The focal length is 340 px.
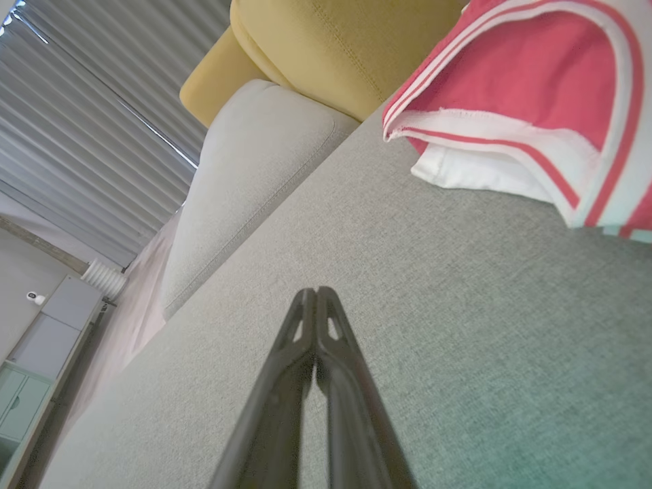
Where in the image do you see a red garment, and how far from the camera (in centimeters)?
(563, 102), 14.7 centimeters

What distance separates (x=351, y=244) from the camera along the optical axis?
0.771 ft

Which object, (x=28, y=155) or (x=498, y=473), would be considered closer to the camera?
(x=498, y=473)

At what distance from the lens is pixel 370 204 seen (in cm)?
25.2

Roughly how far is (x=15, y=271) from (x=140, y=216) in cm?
128.5

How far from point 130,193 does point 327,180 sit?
3.882m

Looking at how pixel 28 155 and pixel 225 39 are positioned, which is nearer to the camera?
pixel 225 39

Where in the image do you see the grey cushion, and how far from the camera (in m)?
(420,326), 0.162 m

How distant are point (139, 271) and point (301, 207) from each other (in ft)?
10.948

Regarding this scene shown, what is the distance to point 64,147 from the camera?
10.504 ft

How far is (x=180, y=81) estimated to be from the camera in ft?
10.702

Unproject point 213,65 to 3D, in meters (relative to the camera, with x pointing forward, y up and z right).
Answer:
(2.477, 1.293, -0.815)

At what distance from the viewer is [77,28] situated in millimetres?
2859

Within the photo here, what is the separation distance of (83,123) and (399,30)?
373.3cm

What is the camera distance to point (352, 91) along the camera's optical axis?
557mm

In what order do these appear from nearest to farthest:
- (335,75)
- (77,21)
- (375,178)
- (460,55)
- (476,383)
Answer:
(476,383)
(460,55)
(375,178)
(335,75)
(77,21)

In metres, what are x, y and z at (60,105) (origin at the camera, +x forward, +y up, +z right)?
(3.049, 1.299, -2.475)

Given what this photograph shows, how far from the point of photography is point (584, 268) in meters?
0.132

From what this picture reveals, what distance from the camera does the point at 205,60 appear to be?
249.5cm
